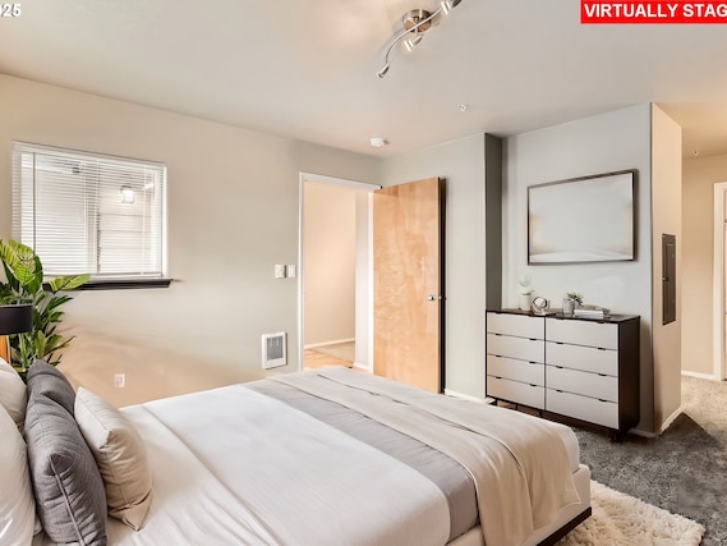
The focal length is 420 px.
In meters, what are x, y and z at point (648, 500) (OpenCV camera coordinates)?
(1.58, 1.26, 2.30)

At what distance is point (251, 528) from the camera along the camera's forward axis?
1.18 metres

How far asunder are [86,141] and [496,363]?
12.4 feet

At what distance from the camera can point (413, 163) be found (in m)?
4.71

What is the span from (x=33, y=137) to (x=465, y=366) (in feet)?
13.1

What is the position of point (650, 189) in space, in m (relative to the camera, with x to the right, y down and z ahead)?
(2.20, -0.63, 3.18)

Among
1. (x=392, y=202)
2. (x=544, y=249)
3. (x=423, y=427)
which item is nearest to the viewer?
(x=423, y=427)

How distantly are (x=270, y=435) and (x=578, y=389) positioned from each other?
2510 mm

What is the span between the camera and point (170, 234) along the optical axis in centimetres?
356

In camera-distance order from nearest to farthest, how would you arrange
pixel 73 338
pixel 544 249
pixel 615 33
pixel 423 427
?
pixel 423 427 → pixel 615 33 → pixel 73 338 → pixel 544 249

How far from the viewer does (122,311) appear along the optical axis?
332 centimetres

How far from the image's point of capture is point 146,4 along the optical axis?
207cm

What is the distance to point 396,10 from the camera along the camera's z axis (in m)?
2.06

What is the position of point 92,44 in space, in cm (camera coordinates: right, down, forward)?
(-156, -131, 246)

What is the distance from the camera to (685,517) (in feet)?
7.02

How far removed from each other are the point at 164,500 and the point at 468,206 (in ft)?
11.7

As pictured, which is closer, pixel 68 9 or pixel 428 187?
pixel 68 9

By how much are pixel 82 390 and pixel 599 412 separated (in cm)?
326

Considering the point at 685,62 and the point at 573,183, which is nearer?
the point at 685,62

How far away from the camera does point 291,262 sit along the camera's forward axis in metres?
4.31

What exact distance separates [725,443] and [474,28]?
335 centimetres

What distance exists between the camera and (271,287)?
417 cm

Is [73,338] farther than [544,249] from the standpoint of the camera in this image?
No
